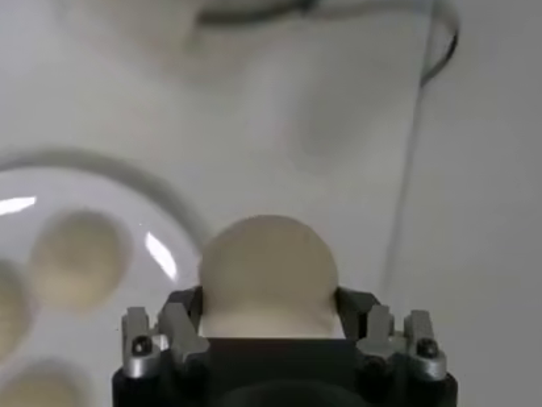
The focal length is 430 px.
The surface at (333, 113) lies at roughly 55.0 centimetres from the camera.
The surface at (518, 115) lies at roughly 50.8 centimetres from the camera.
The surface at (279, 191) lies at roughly 51.6 centimetres from the camera.
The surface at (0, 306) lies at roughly 39.7 centimetres from the camera.
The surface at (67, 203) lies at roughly 42.3 centimetres from the camera.
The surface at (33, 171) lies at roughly 41.8 centimetres from the camera.
